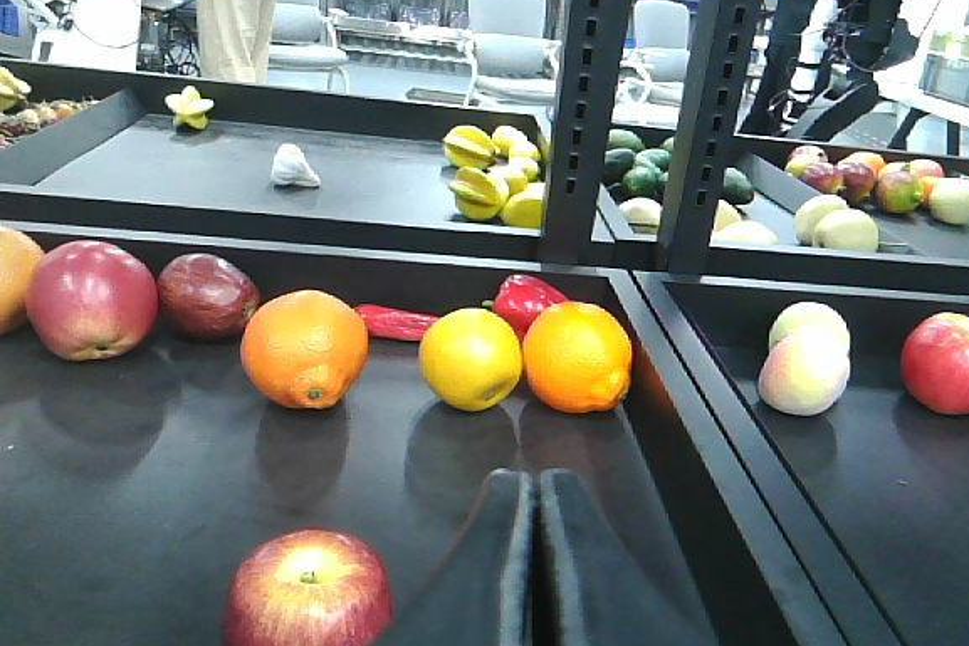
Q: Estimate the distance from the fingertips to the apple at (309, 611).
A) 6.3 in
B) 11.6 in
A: B
